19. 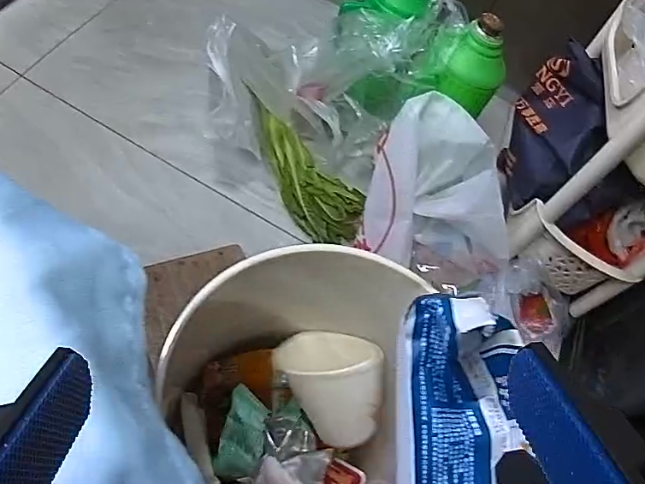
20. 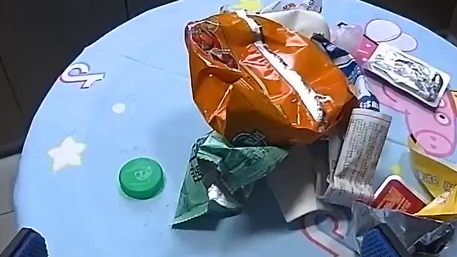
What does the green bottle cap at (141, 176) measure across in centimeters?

3.8 cm

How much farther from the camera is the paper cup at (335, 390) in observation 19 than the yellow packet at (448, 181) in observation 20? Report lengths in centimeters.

10.5 cm

